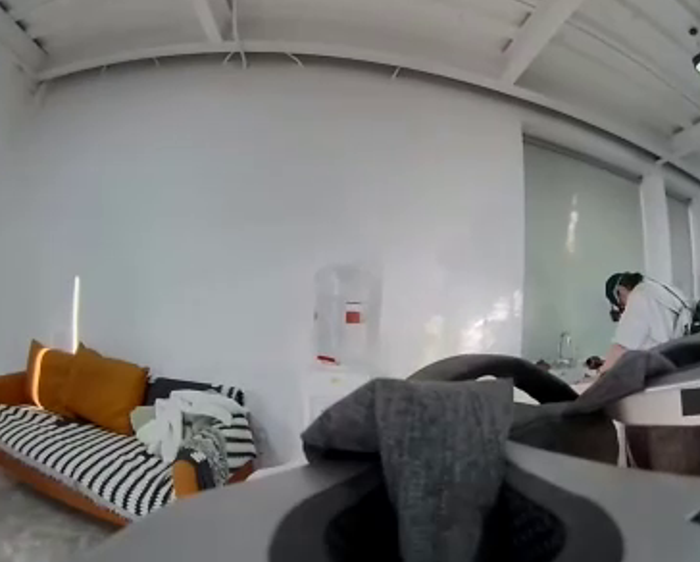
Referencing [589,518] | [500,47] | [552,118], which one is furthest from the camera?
[552,118]

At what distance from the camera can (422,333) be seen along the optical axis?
1.558m

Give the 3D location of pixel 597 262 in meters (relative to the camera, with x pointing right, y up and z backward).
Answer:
(1.909, 0.164, -1.746)

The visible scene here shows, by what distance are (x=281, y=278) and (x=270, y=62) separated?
144.4 centimetres

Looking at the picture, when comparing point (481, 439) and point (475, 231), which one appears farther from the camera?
point (475, 231)

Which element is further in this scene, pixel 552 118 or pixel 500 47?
pixel 552 118

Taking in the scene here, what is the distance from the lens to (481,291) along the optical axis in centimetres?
158.6

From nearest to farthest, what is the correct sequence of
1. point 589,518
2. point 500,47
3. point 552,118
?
point 589,518
point 500,47
point 552,118

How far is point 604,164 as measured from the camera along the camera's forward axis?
1.818 m

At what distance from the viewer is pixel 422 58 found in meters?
1.522

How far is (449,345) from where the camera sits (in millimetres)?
1553

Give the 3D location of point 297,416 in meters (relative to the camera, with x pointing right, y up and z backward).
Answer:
(-0.306, -0.727, -1.506)

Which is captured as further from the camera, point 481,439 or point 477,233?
point 477,233

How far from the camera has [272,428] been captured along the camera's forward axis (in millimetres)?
1497

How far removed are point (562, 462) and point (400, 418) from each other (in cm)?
5.1

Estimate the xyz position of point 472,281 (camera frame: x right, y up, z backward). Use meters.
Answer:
(0.711, -0.002, -1.590)

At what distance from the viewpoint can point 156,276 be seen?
5.163 ft

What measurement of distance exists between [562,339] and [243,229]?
2024mm

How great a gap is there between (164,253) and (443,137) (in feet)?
5.889

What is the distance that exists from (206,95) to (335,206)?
45.98 inches

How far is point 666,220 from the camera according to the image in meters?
1.624

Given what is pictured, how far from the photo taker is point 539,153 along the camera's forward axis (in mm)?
1814

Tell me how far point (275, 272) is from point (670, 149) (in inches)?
136.17
